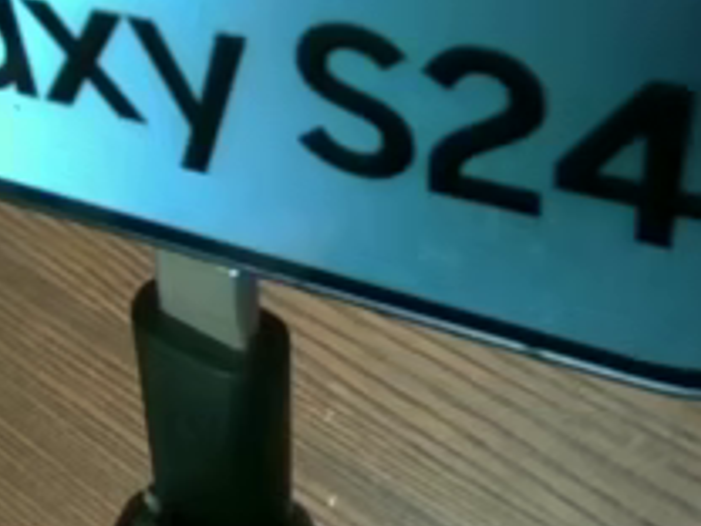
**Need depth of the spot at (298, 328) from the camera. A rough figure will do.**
From the viewpoint of this photo, the spot at (298, 328) is 30 centimetres away.

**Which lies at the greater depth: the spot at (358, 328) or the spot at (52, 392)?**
Measured from the camera, the farther of the spot at (358, 328) and the spot at (52, 392) is the spot at (52, 392).

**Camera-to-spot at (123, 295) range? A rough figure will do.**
From where the picture was taken, the spot at (123, 295) is about 32 centimetres away.

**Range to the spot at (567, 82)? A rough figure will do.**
The spot at (567, 82) has a depth from the camera of 5 centimetres.

